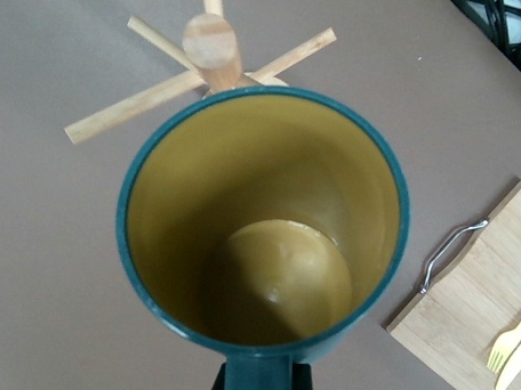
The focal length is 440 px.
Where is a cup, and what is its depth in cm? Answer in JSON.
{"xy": [264, 213], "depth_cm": 19.0}
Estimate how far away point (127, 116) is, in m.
0.24
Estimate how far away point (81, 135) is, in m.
0.23
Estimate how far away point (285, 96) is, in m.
0.13
